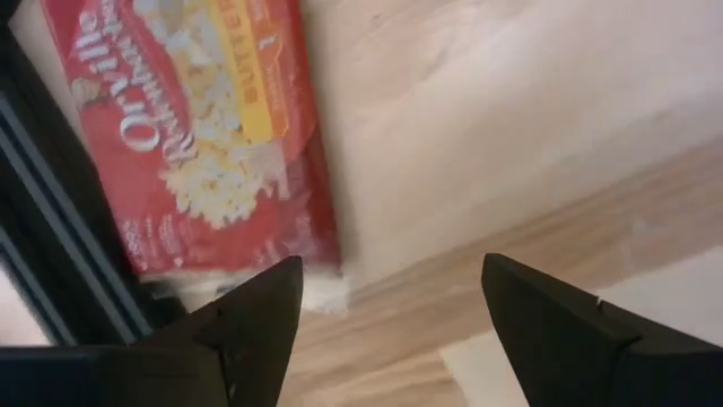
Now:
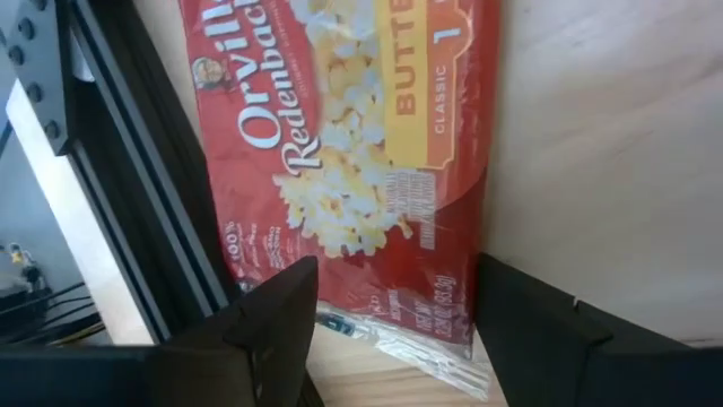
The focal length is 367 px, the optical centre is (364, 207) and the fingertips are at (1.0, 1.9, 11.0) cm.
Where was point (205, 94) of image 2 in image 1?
[86, 111]
